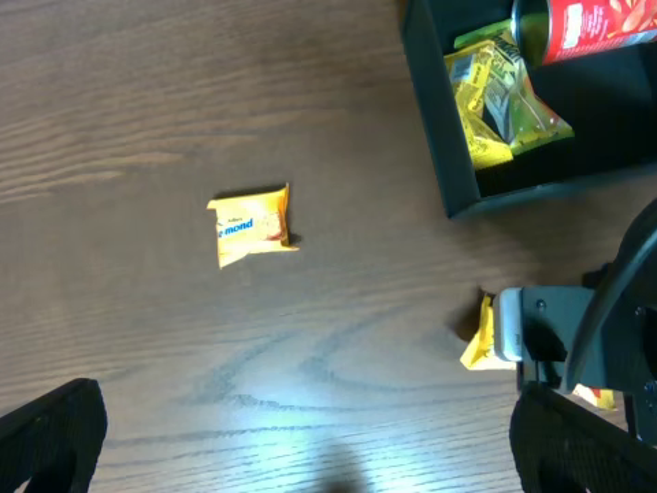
**Question:** To shrink the gap between the green packet at (530, 128) and the yellow snack packet at (251, 214), which way in the picture should the green packet at (530, 128) be slid, right or left?
**Answer:** left

**Question:** In the camera image, does the yellow snack packet at (251, 214) fail to be on the gripper's right?
**Answer:** yes

